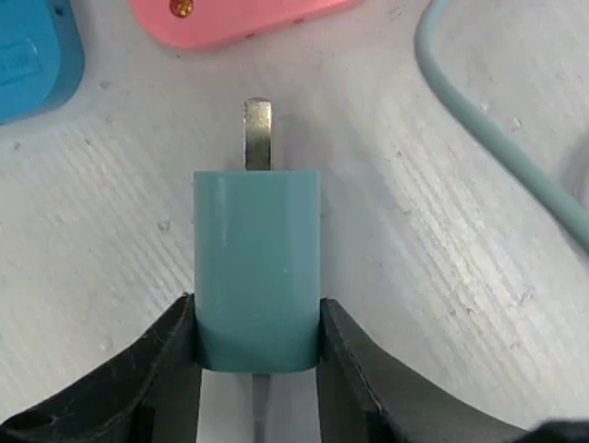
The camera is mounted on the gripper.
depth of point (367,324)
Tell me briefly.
The depth of point (367,324) is 16.0 cm.
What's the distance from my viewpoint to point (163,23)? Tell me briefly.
Relative to the camera, point (163,23) sits at a depth of 14.0 cm.
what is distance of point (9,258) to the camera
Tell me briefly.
Point (9,258) has a depth from the camera of 16.4 cm.
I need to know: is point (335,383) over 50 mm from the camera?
yes
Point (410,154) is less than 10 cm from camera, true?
no
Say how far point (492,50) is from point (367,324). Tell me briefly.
The distance of point (492,50) from point (367,324) is about 7.8 cm.
